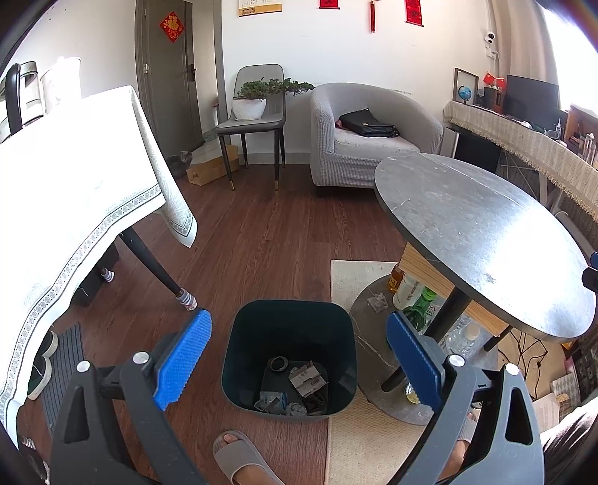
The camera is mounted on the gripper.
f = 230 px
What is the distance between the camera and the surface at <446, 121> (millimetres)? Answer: Depth: 1322 mm.
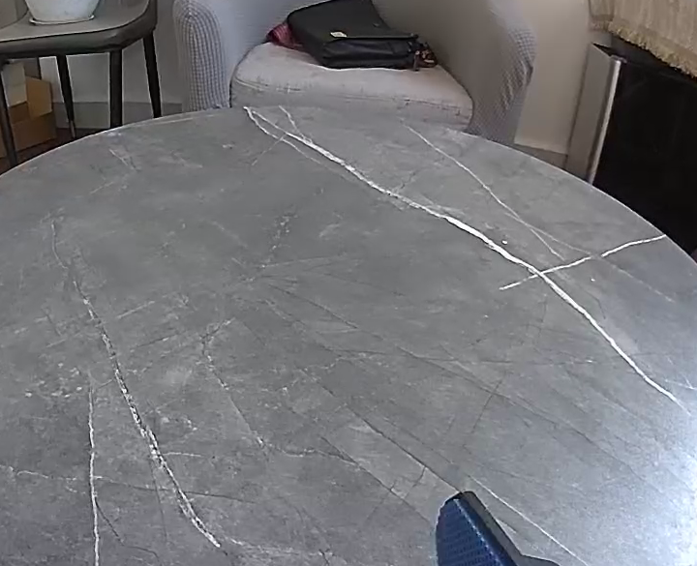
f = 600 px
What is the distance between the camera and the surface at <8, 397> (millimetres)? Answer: Depth: 192 mm.
